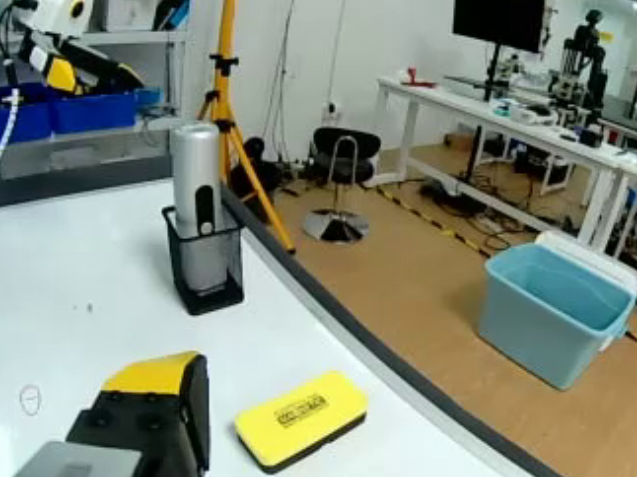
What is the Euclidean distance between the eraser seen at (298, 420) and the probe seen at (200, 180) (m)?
0.233 m.

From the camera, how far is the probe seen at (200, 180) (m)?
0.394 m.

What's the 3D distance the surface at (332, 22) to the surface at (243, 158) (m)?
1.409 m.

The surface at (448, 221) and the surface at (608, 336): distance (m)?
1.446 m.

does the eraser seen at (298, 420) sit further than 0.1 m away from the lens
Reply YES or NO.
YES.

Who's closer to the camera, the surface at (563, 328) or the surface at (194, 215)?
The surface at (194, 215).

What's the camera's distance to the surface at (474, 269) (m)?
1.988 m.

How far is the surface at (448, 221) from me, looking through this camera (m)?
2.443 m.

